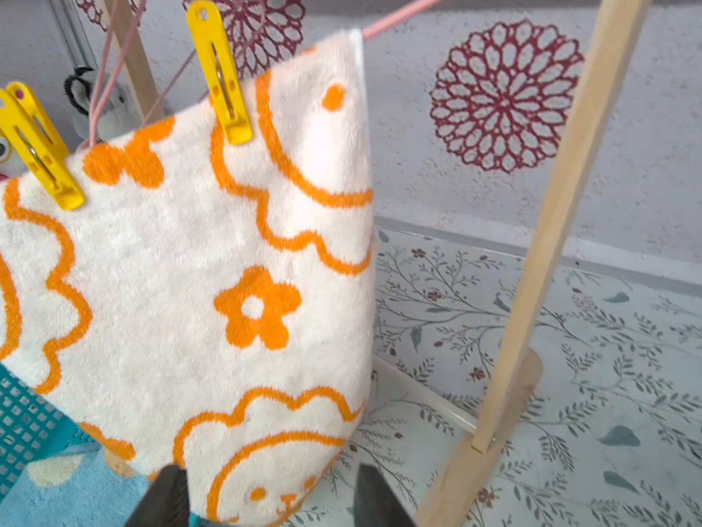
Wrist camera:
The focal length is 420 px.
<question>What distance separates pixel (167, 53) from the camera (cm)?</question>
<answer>66.1cm</answer>
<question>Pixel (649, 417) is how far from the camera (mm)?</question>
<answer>436mm</answer>
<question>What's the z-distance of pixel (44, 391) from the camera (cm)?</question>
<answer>19.7cm</answer>
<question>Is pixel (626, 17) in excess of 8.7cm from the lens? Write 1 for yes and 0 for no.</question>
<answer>1</answer>
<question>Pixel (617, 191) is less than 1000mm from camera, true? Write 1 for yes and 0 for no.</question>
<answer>1</answer>
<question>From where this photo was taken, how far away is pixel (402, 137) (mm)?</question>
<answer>614mm</answer>
